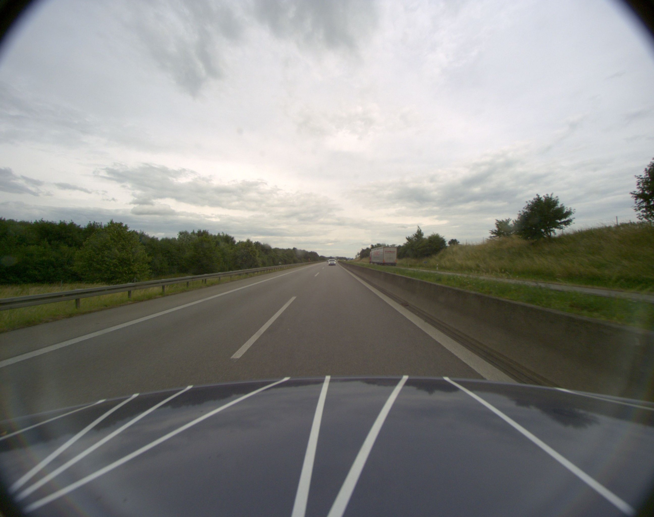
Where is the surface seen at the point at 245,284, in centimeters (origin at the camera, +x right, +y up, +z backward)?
(-592, -167, -1637)

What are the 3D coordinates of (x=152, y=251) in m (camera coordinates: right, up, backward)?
(-32.96, 1.78, -43.11)

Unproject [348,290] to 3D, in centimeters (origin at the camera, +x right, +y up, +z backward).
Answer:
(104, -153, -1208)

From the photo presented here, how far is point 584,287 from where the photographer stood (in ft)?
46.9

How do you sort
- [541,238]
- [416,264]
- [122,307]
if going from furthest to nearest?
[416,264]
[541,238]
[122,307]

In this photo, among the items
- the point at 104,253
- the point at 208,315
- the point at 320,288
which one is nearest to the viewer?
the point at 208,315

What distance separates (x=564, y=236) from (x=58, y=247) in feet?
249

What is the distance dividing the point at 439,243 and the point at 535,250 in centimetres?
2606

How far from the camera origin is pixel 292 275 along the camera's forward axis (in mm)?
24918

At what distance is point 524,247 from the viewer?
28.6 metres

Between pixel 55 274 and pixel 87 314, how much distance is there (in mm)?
39570

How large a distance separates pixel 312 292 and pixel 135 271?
1962cm

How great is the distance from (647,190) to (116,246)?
4183cm

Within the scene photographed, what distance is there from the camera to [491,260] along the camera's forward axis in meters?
30.4

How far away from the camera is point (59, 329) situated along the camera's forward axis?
20.3ft

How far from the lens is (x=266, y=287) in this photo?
14.5 metres

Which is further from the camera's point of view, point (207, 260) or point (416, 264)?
point (416, 264)

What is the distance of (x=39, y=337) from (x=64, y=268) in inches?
1683

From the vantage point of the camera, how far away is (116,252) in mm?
20026

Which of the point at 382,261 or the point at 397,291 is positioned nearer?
the point at 397,291

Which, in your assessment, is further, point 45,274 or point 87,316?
point 45,274

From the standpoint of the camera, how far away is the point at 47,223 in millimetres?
41370

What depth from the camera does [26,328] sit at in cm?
605
